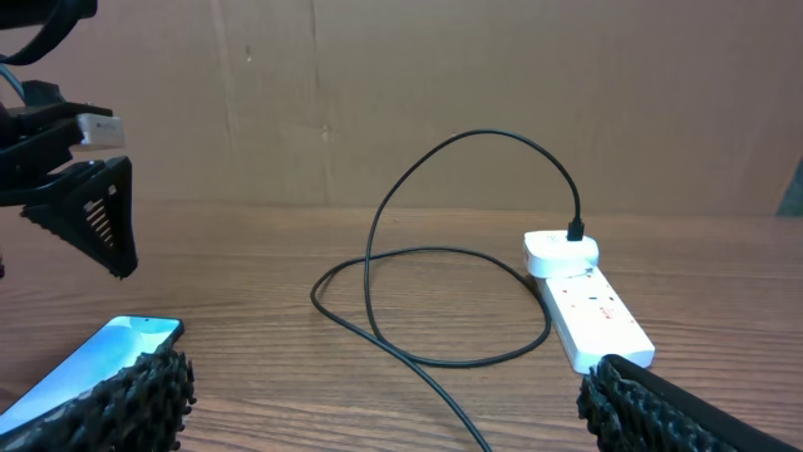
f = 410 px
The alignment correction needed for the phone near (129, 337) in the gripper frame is 24.3 cm to the left and 17.3 cm down.
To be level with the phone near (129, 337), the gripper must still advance 21.5 cm.
